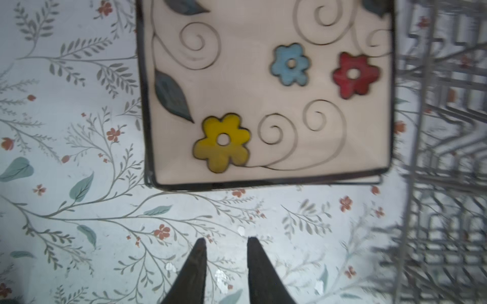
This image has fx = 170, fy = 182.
Can you tell me which way the gripper should slide sideways to avoid the flowered plate near 267,88?
Answer: left
Direction check: does moving the dish rack near 420,254 to the flowered plate near 267,88 mean going left or right in the image?
Answer: left
To land on the dish rack near 420,254, should the flowered plate near 267,88 move up or down on screen?
Answer: down
gripper goes 100 millimeters forward, fingertips short of the dish rack near 420,254? Write 1 for yes and 0 for no.
Answer: 0
Does a 60 millimeters forward stroke of the gripper carry the fingertips past the flowered plate near 267,88? Write 1 for yes and 0 for no.
Answer: 0
